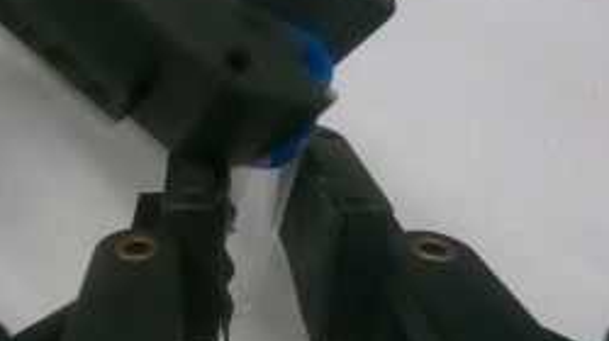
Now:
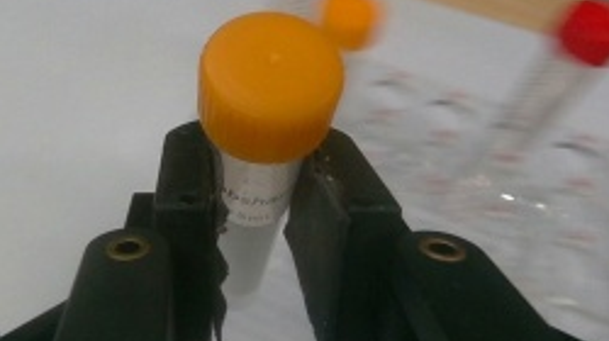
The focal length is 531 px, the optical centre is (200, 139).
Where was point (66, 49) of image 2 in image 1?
[511, 68]
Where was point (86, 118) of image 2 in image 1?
[544, 161]
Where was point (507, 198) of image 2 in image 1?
out of view
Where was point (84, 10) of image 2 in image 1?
[527, 24]
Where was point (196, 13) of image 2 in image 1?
out of view
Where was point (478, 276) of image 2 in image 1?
on the gripper
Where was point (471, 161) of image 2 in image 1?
out of view
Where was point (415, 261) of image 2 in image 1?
on the gripper
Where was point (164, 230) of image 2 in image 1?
on the gripper
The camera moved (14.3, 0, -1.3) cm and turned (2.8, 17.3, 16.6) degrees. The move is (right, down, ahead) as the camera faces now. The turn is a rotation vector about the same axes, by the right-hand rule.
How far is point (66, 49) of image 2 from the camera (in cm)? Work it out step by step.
Same point in image 1: (511, 68)
Lens distortion: small
With the camera's turn undone = (511, 68) rotated by (-2.8, -17.3, -16.6) degrees = (299, 46)
Parallax in x = 299 - 66 = 233 px
Pixels from centre = 299 - 200 = 99 px
Depth = (focal length × move right - pixels from centre × move ahead) / parallax = (531 × 14.3 - 99 × (-1.3)) / 233 = (7593.3 - (-128.7)) / 233 = 7722 / 233 = 33.1 cm
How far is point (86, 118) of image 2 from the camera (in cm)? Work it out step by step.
Same point in image 1: (544, 161)
Lens distortion: small
With the camera's turn undone = (544, 161) rotated by (-2.8, -17.3, -16.6) degrees = (347, 117)
Parallax in x = 347 - 86 = 261 px
Pixels from centre = 347 - 200 = 147 px
Depth = (focal length × move right - pixels from centre × move ahead) / parallax = (531 × 14.3 - 147 × (-1.3)) / 261 = (7593.3 - (-191.1)) / 261 = 7784.4 / 261 = 29.8 cm
